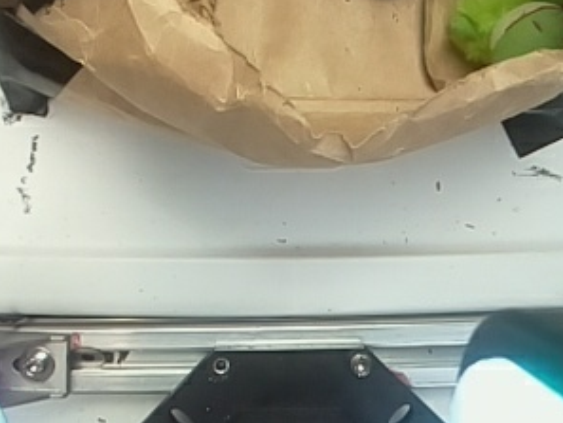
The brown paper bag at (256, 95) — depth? That's 16.8 centimetres.
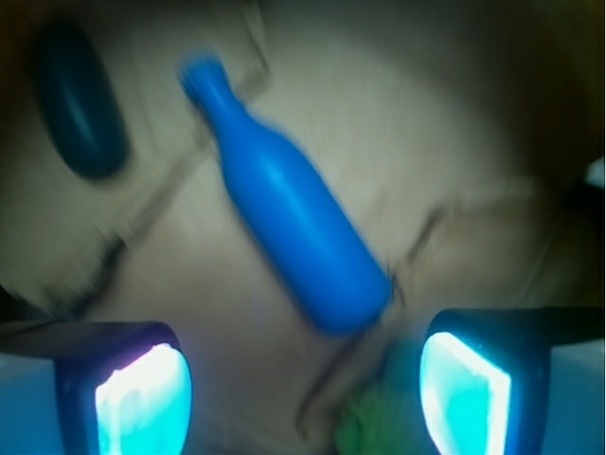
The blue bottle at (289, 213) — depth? That's 10.7 centimetres.
